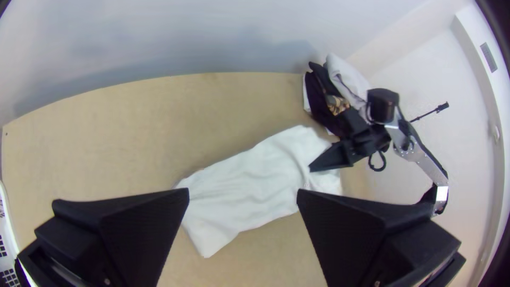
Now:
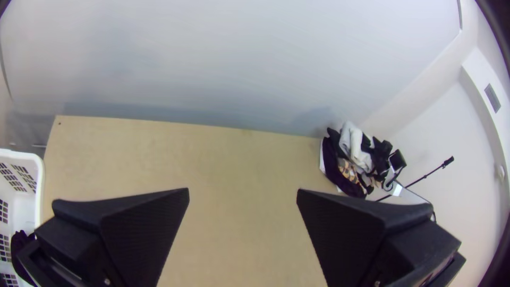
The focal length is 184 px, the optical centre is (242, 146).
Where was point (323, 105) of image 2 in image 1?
[302, 36]
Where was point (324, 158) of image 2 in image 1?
[309, 96]
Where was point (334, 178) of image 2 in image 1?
[322, 119]
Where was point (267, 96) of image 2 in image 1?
[231, 31]
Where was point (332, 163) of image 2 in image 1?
[320, 102]
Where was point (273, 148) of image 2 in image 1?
[244, 90]
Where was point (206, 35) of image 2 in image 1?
out of view
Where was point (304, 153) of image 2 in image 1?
[284, 92]
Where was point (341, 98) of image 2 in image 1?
[323, 28]
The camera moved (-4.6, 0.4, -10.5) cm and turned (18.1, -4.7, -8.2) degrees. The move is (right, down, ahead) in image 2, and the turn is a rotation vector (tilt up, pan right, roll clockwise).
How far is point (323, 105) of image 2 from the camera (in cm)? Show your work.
Same point in image 1: (302, 36)
Lens distortion: too large to triangulate
Depth by eye ≈ 78.6 cm
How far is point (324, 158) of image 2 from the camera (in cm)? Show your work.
Same point in image 1: (309, 96)
Lens distortion: too large to triangulate
Depth by eye ≈ 68.9 cm
